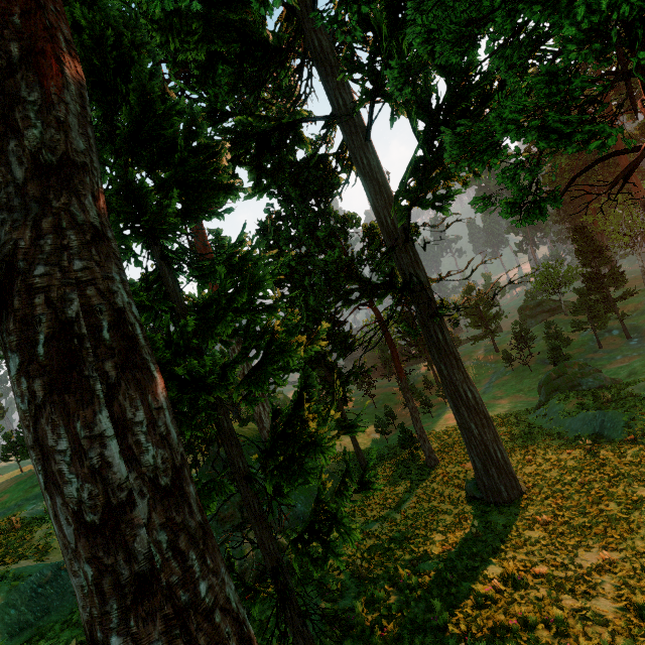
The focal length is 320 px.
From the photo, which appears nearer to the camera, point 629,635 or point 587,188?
point 629,635

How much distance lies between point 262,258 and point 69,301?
4.43 meters

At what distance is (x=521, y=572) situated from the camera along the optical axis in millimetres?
9922

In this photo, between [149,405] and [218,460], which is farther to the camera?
[218,460]

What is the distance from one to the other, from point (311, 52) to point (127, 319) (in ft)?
69.7

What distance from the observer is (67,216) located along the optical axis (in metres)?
2.03

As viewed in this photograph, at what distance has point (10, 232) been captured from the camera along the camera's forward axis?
1.93m

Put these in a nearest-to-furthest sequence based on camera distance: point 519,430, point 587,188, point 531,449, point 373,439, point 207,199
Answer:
1. point 207,199
2. point 531,449
3. point 519,430
4. point 373,439
5. point 587,188

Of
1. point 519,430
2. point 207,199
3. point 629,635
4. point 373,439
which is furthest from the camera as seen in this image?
point 373,439

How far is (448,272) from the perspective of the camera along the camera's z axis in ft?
60.7

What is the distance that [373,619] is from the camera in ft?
31.1

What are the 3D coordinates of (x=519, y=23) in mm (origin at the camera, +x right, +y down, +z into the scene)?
(4606, -6985, 7539)

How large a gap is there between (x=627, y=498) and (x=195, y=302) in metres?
17.7

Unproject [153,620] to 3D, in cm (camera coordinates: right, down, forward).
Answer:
(-94, 165, 179)

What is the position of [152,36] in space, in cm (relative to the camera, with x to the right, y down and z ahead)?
(-874, -1470, 1659)

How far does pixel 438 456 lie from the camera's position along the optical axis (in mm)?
27734

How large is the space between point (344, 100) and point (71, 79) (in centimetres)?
1809

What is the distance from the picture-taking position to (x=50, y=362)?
180cm

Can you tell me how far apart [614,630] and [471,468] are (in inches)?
595

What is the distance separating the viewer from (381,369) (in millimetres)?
71312

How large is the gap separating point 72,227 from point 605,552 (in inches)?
615

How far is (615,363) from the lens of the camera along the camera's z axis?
38250 millimetres

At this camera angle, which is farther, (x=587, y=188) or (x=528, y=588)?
(x=587, y=188)
